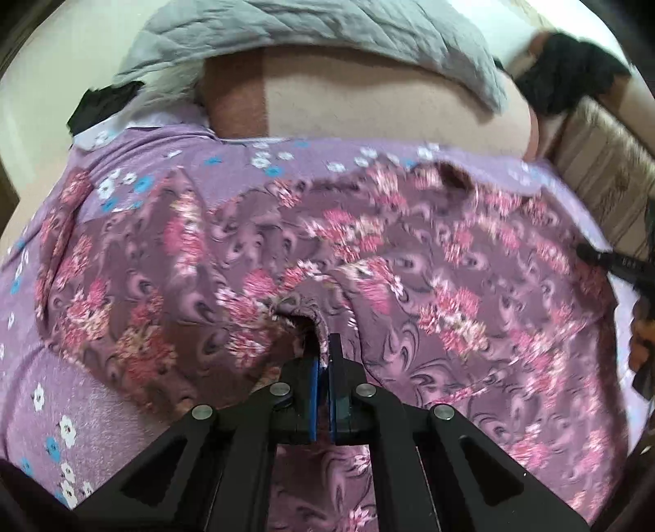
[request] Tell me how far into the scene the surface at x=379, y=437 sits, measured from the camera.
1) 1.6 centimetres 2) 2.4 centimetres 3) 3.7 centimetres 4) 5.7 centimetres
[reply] 4
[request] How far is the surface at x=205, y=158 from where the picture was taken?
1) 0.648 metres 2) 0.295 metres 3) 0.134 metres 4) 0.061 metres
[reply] 2
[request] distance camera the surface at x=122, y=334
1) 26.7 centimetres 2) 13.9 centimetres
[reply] 2
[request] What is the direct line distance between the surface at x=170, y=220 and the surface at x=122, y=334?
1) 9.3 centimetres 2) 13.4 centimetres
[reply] 1
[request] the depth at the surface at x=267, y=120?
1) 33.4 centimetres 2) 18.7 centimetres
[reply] 1
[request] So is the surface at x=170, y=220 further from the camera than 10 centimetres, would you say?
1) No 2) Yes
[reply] 2
